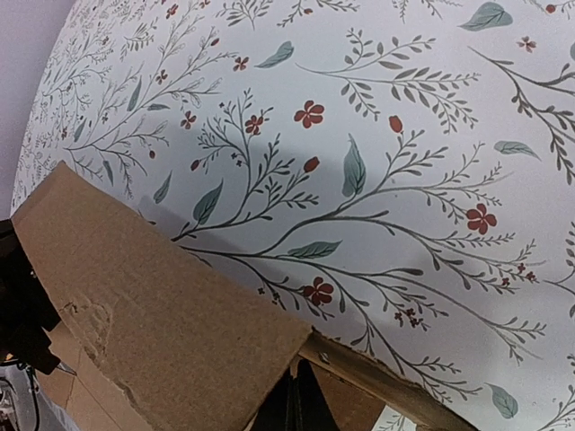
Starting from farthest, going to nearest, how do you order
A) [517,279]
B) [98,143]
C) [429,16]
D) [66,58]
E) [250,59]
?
[66,58]
[98,143]
[250,59]
[429,16]
[517,279]

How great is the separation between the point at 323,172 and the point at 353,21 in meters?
0.096

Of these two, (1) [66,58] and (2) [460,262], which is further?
(1) [66,58]

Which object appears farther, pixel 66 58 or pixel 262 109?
pixel 66 58

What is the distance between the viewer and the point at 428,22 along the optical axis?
137mm

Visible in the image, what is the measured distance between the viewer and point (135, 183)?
22.5 centimetres

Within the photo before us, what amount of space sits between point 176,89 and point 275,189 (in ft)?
0.406

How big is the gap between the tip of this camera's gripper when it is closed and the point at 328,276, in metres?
0.066

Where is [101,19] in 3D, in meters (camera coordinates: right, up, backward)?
(-0.257, 0.268, -0.309)

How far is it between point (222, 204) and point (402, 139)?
110 millimetres

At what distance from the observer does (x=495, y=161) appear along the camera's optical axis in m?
0.121

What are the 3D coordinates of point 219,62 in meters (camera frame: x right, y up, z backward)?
(-0.049, 0.108, -0.197)

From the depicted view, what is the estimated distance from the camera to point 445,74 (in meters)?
0.133

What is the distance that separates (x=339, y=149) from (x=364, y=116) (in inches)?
0.87

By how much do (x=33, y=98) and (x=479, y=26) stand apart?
0.665 m

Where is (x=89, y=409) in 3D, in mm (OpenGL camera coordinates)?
(-172, -170, -188)

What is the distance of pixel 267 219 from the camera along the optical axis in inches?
6.70

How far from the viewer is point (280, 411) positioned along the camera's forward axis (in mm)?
64

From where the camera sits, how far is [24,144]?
39.8 centimetres

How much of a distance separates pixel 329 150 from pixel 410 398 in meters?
0.135

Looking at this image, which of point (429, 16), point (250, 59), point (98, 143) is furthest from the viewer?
point (98, 143)

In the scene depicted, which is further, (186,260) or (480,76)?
(480,76)

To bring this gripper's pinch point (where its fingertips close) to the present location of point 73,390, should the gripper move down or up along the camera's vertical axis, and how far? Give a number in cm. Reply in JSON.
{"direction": "down", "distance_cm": 10.6}

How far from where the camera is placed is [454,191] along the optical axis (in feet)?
0.423

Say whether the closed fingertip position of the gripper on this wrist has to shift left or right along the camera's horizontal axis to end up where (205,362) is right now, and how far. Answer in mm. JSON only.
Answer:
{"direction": "left", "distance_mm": 22}

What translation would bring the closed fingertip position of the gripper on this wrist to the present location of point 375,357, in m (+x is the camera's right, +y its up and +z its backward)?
(0.043, -0.020, -0.045)

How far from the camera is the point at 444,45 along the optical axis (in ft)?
0.437
